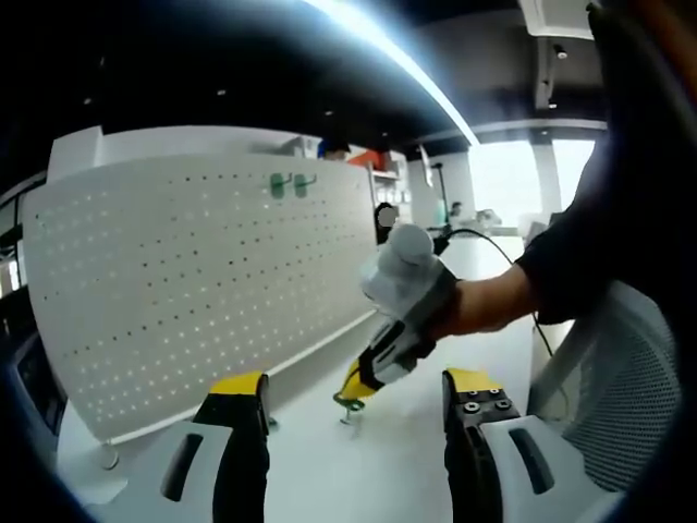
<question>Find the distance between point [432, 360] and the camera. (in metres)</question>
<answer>0.348</answer>
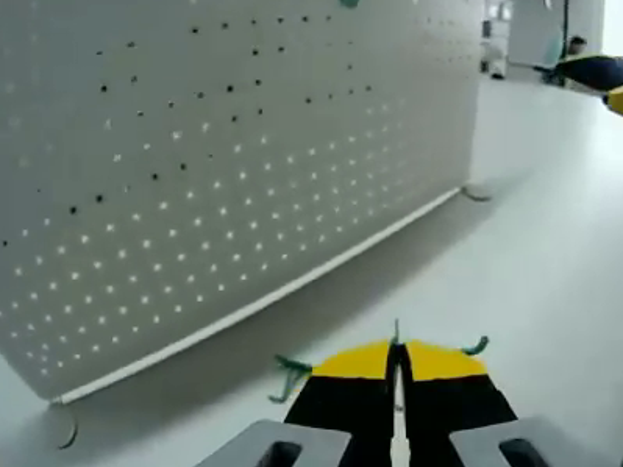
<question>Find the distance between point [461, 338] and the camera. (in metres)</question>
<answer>0.293</answer>
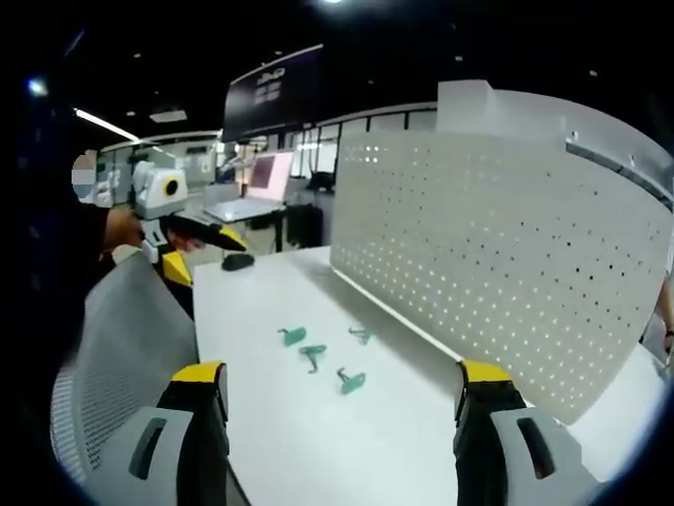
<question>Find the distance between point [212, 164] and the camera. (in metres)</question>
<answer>4.581</answer>
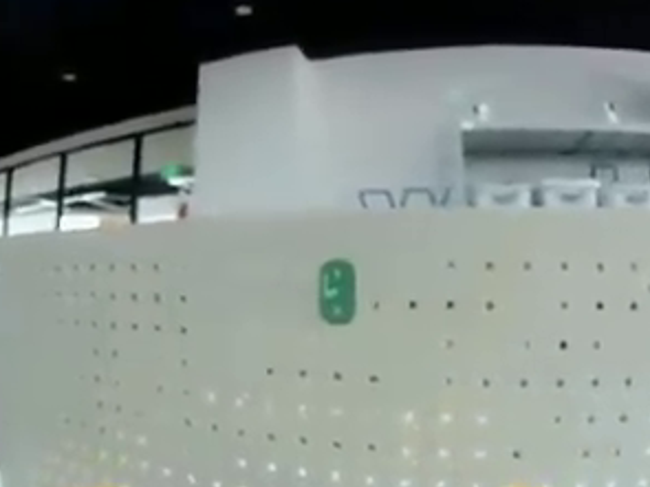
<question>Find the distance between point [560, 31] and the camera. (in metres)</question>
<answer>2.511</answer>
